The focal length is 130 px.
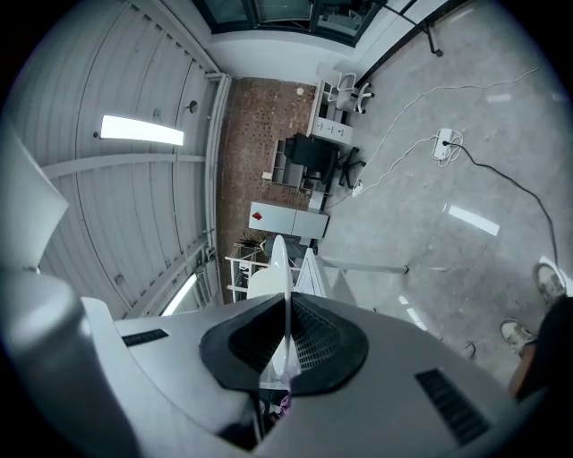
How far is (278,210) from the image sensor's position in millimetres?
2432

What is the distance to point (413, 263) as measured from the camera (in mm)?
745

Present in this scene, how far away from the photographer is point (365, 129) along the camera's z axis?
4.903 ft

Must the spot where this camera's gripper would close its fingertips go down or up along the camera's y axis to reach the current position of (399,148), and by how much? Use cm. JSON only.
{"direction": "up", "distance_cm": 79.1}

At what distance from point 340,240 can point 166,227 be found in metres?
2.950

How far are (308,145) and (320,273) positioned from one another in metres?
1.920

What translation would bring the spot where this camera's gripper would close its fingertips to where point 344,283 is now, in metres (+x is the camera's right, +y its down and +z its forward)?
(0.301, 0.240, 0.551)

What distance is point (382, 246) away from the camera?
1100 mm

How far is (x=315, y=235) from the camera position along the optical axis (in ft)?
8.683

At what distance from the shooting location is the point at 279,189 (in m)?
2.840

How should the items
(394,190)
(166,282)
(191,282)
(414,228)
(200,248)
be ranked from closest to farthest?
(414,228) → (394,190) → (166,282) → (191,282) → (200,248)

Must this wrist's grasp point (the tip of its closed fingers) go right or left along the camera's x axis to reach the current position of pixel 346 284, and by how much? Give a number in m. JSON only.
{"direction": "right", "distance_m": 0.306}

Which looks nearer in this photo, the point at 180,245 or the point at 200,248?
the point at 180,245

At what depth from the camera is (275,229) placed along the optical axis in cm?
255.4

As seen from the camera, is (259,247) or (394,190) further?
(259,247)

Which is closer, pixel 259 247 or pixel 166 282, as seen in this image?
pixel 166 282

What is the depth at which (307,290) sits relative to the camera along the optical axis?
2.060 ft

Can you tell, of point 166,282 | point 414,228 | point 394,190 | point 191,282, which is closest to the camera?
point 414,228

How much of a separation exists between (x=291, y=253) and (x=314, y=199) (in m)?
1.258

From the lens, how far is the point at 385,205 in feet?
3.693

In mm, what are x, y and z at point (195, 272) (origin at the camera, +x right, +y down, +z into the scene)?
(-2268, 1088, 2831)

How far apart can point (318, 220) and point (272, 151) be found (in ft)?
5.555

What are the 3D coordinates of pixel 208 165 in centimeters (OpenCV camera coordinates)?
(-158.7, -122.3, 230.0)

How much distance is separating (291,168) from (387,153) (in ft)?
6.042

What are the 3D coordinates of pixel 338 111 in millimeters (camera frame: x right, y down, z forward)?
(980, -2283, 2067)

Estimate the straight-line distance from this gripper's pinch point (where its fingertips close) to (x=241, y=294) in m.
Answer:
4.291

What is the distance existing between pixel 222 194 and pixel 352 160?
2742 mm
